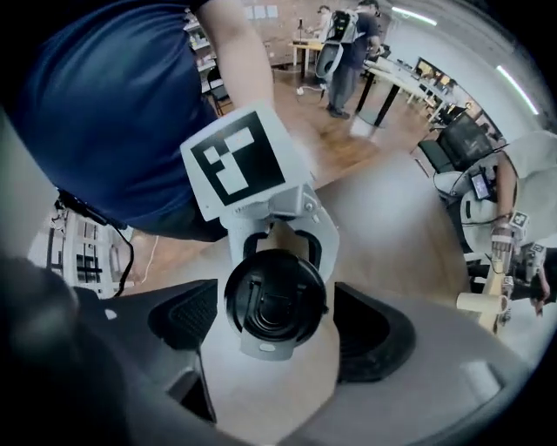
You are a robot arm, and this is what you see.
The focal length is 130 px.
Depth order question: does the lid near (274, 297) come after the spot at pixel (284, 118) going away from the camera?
no
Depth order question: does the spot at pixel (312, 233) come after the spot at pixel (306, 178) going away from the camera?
yes
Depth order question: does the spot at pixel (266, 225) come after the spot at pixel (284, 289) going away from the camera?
yes
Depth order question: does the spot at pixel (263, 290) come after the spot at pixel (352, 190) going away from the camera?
no
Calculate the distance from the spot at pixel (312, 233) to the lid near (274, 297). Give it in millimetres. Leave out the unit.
76
